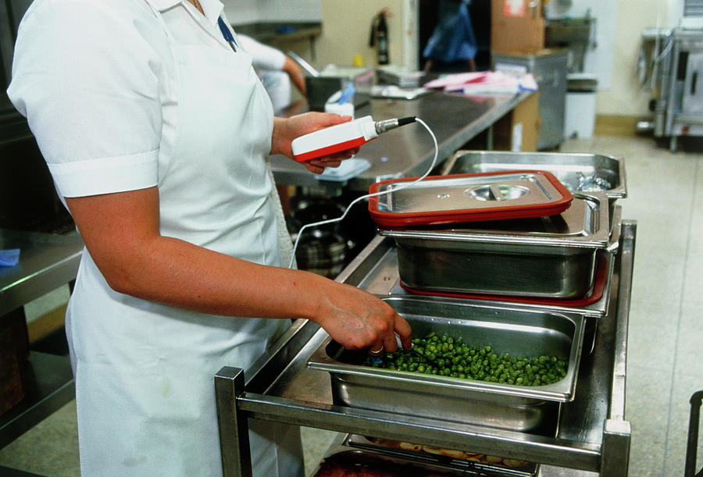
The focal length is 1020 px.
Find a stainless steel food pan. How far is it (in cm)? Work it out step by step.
Position in the image: (455, 389)
Opposite edges: (310, 366), (577, 359)
Span in pixels = √((577 - 310)² + (366 - 359)²) = 267 px
Real span ≈ 32.5 cm
Distance from the camera = focal length · real span / span in pixels = 1020 · 32.5 / 267 = 124.2 cm
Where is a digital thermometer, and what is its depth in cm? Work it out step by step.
Position in the image: (342, 137)
Opposite edges: (294, 151), (414, 117)
Span in pixels = √((414 - 294)² + (151 - 117)²) = 125 px
Real span ≈ 17.2 cm
Distance from the camera = focal length · real span / span in pixels = 1020 · 17.2 / 125 = 140.4 cm
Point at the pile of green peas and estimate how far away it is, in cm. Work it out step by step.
Position in the image: (472, 363)
Opposite edges: (369, 357), (565, 372)
Span in pixels = √((565 - 369)² + (372 - 357)²) = 197 px
Real span ≈ 25.4 cm
Distance from the camera = focal length · real span / span in pixels = 1020 · 25.4 / 197 = 131.5 cm
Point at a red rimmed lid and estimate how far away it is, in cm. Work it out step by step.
Position in the image: (467, 198)
Opposite edges: (369, 204), (570, 192)
Span in pixels = √((570 - 369)² + (204 - 192)²) = 201 px
Real span ≈ 28.1 cm
Distance from the camera = focal length · real span / span in pixels = 1020 · 28.1 / 201 = 142.6 cm
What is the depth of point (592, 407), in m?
1.266
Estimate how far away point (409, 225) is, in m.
1.381
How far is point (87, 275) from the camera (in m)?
1.300
